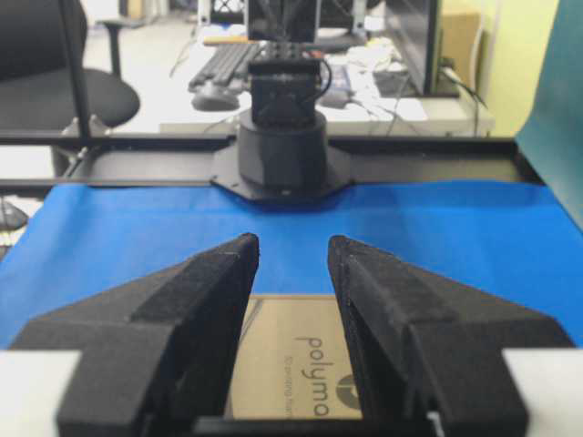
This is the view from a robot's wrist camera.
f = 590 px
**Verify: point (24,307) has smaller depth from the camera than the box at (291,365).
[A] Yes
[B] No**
[B] No

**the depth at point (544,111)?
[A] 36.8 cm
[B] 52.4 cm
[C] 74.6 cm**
[C] 74.6 cm

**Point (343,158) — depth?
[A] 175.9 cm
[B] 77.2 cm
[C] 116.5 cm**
[B] 77.2 cm

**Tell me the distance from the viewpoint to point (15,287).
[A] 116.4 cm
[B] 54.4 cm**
[B] 54.4 cm

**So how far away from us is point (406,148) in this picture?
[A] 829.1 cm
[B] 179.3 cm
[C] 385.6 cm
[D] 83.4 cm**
[D] 83.4 cm

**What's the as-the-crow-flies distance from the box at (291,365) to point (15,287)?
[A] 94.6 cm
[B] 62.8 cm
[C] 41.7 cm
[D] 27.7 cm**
[D] 27.7 cm

